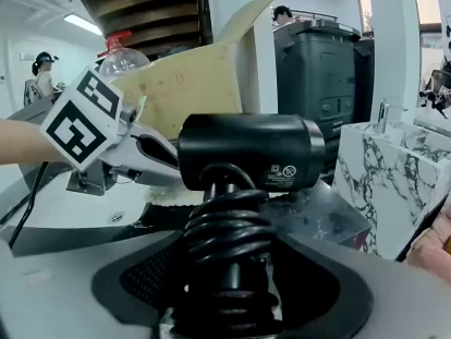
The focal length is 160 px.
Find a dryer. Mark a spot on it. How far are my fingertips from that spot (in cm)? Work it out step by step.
Where the fingertips would meet: at (220, 229), depth ≈ 10.7 cm
Dryer: at (250, 150), depth ≈ 12.3 cm
Ahead = object depth - fingertip depth = 12.3 - 10.7 = 1.6 cm
Right of the fingertips ≈ 2.1 cm
Down from the fingertips ≈ -5.4 cm
Total distance = √(ahead² + right² + down²) = √(1.6² + 2.1² + (-5.4)²) = 6.0 cm
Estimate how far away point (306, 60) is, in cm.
77.2
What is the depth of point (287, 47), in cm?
79.4
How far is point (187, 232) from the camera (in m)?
0.096
